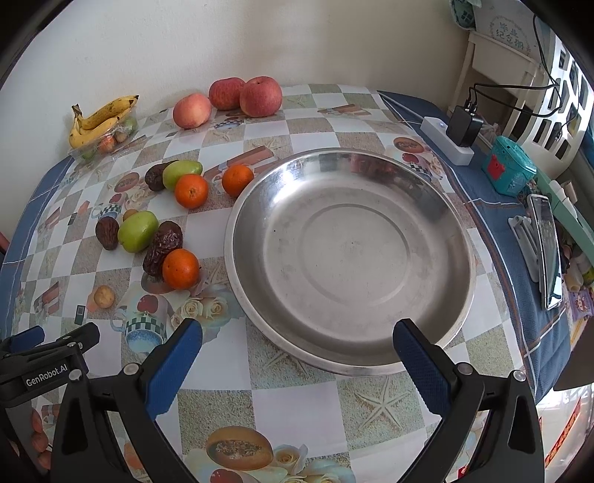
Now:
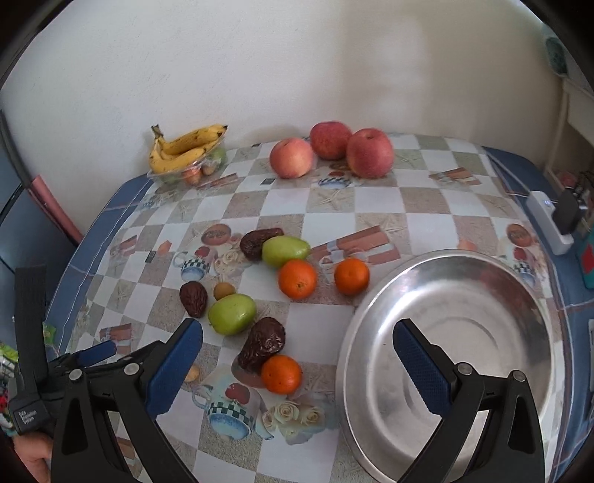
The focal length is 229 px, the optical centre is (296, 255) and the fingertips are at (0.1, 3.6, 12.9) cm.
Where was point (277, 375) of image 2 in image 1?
[174, 263]
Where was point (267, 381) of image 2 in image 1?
[166, 274]
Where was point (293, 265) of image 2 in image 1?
[186, 177]
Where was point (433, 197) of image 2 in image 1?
[317, 122]
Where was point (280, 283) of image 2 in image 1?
[177, 197]
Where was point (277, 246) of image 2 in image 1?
[173, 168]
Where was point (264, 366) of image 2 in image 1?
[164, 263]
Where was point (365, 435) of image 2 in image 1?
[266, 309]
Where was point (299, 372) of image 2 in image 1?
[196, 262]
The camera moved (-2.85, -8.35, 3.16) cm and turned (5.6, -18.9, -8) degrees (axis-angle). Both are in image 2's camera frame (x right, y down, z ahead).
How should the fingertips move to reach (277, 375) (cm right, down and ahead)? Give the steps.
Same point in image 1: (174, 263)
Lens distortion: too large to triangulate
Depth ≈ 17.0 cm
Right of the camera ≈ -1.5 cm
Down from the camera ≈ 10.0 cm
From the fingertips = (right, down, depth) − fingertips = (-1.5, 10.0, 17.0) − (0.1, 3.6, 12.9) = (-1.6, 6.4, 4.1) cm
Between the fingers? no
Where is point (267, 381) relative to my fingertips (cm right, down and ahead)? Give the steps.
Same point in image 1: (166, 274)
Lens distortion: too large to triangulate
Depth ≈ 17.3 cm
Right of the camera ≈ -2.5 cm
Down from the camera ≈ 10.7 cm
From the fingertips = (right, down, depth) − fingertips = (-2.5, 10.7, 17.3) − (0.1, 3.6, 12.9) = (-2.6, 7.1, 4.4) cm
Between the fingers? no
